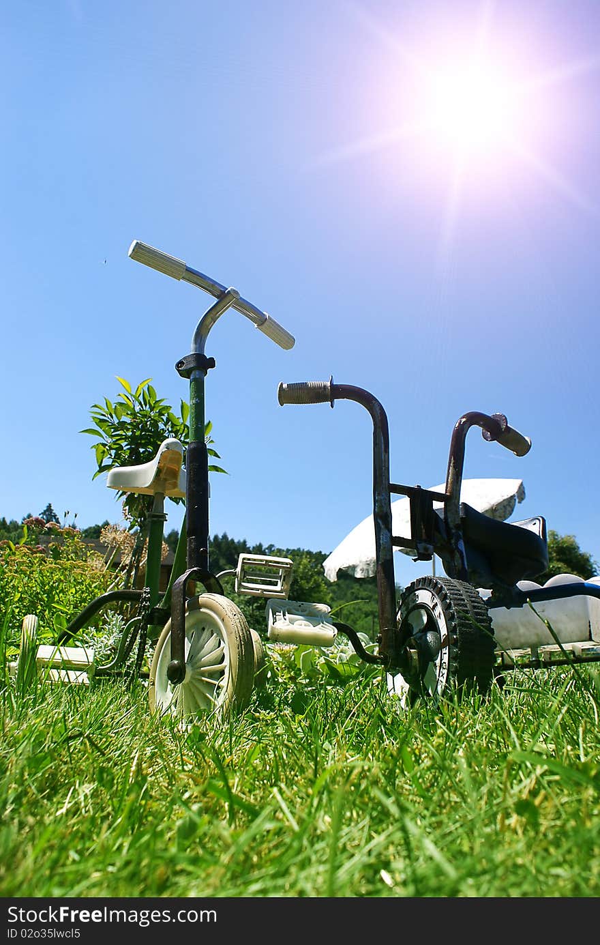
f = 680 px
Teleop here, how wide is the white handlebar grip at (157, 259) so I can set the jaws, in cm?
3.1 cm
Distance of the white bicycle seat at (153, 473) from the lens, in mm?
1238 mm
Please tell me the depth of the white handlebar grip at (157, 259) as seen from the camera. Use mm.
1110 mm
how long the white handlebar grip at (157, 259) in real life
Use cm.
9.9 cm
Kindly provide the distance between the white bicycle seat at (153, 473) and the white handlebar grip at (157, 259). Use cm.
37.4 cm
